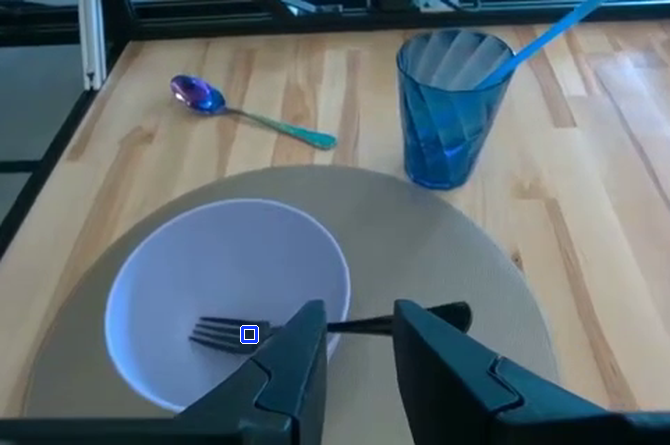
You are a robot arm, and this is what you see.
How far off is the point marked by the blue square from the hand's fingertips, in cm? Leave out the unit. 21.4
